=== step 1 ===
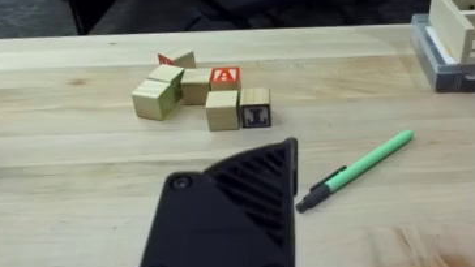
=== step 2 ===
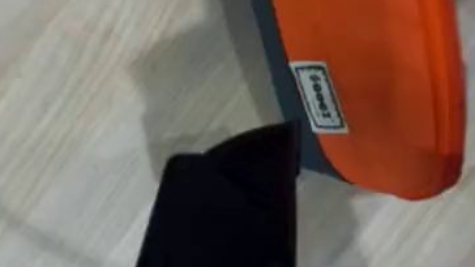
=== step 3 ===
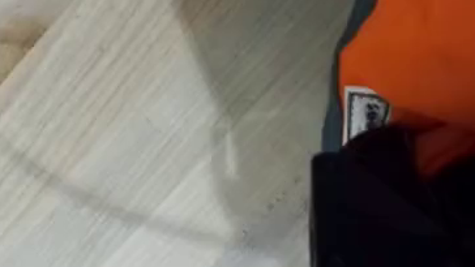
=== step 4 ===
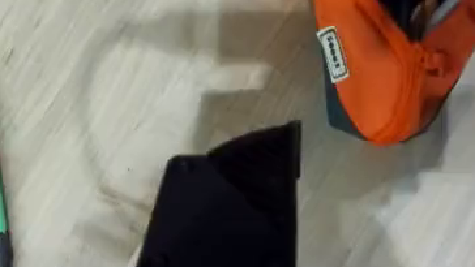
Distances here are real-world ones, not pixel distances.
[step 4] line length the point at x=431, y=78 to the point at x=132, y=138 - 213 mm
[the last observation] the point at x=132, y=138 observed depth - 358 mm
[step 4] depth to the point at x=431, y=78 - 280 mm
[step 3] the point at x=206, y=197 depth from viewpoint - 255 mm
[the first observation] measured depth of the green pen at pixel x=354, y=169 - 393 mm
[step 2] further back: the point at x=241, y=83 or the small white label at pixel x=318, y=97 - The point at x=241, y=83
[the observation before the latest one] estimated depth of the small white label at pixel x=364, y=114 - 186 mm
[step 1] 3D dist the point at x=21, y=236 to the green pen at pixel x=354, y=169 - 264 mm
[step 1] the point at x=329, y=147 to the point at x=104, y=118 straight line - 226 mm
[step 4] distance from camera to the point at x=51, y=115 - 357 mm
